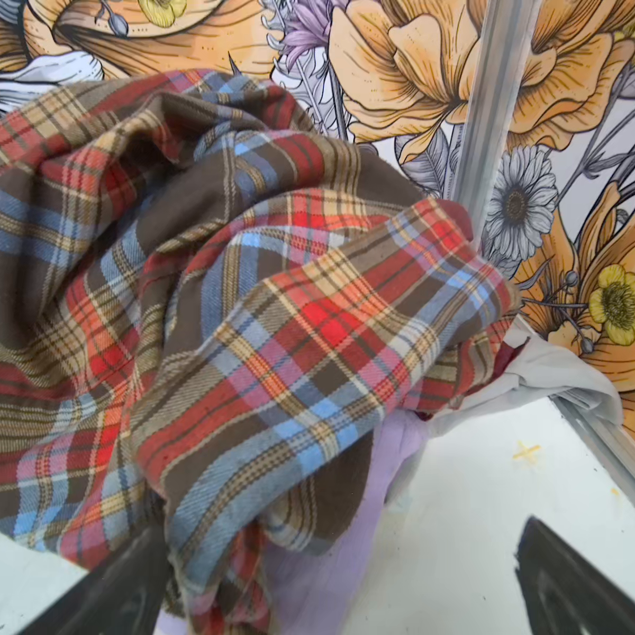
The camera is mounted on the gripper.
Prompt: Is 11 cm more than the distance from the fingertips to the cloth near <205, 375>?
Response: Yes.

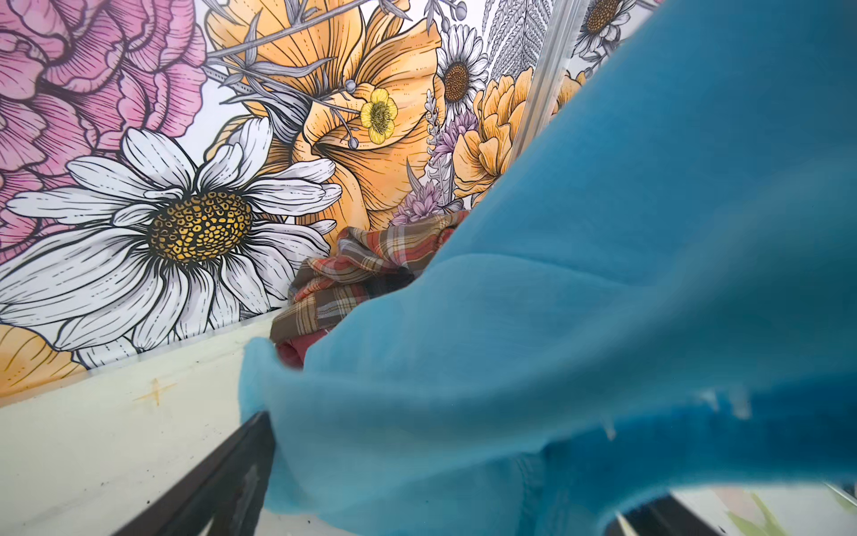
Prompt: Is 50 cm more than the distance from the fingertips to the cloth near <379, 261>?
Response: Yes.

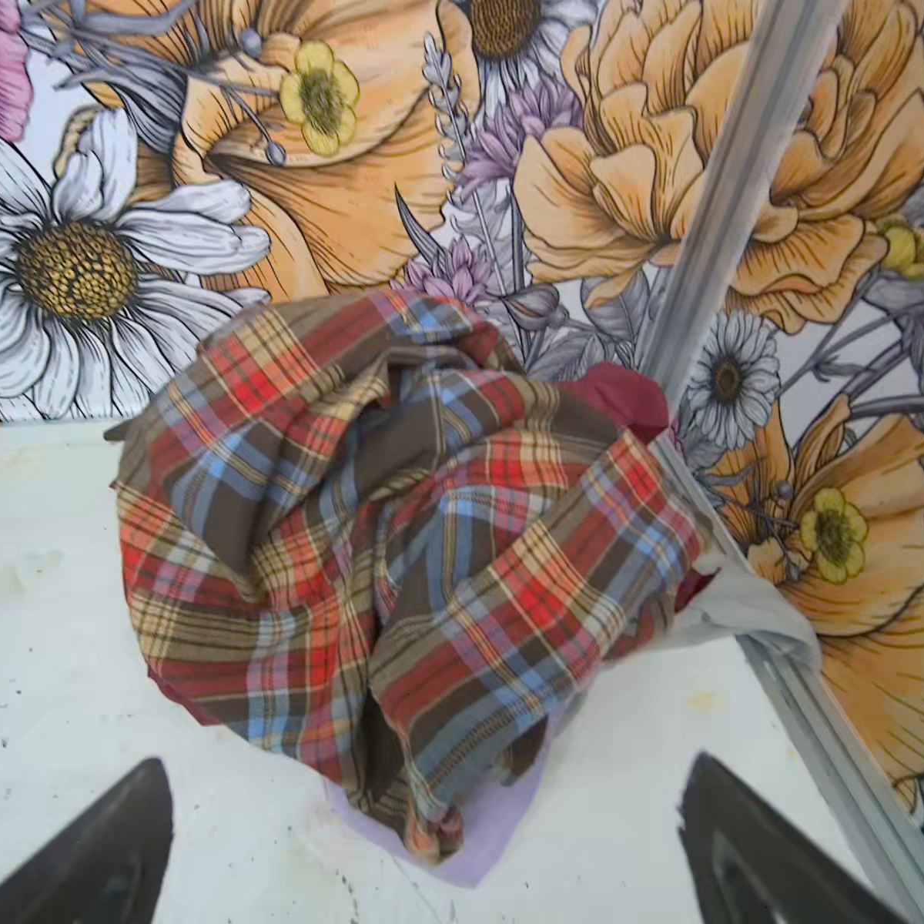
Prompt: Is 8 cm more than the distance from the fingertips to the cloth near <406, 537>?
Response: No.

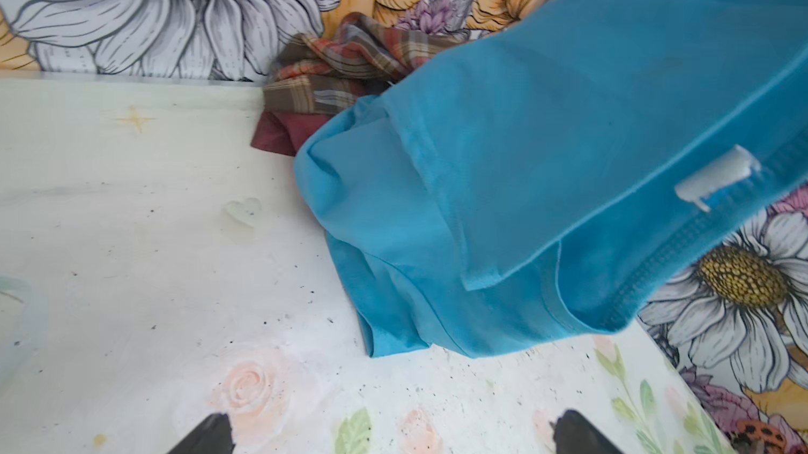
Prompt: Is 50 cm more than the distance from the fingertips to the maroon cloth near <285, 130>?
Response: Yes.

